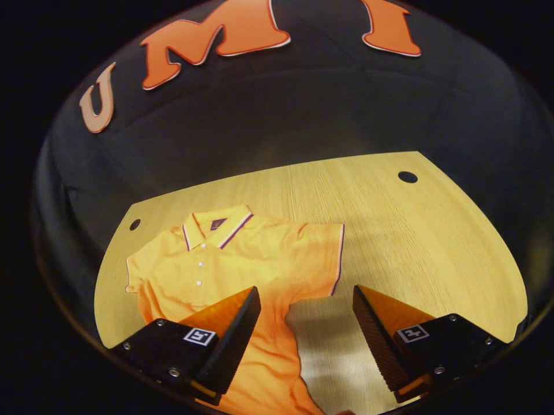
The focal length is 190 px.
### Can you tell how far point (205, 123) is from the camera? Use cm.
40.0 centimeters

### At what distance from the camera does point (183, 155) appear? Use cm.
46.5 centimeters

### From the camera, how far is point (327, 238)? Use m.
0.285 meters

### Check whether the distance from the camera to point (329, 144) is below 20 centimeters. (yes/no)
no

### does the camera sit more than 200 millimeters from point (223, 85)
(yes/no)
yes

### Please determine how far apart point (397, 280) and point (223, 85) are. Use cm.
53.6 centimeters

